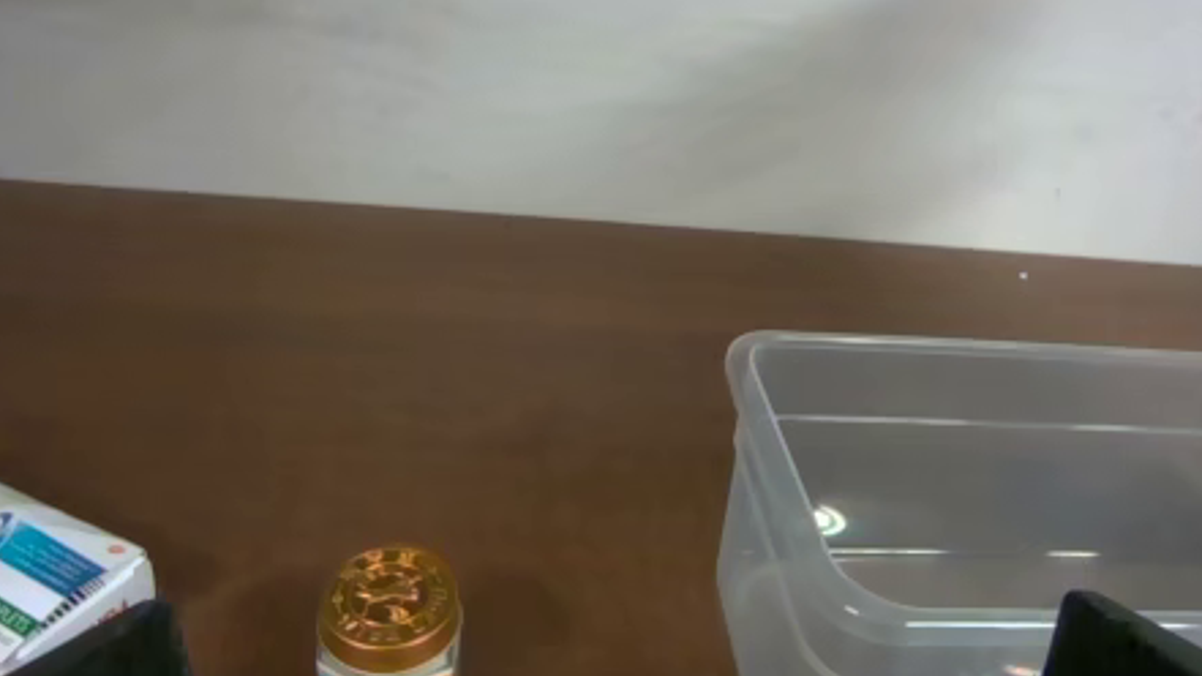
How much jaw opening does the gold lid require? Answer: approx. 38 mm
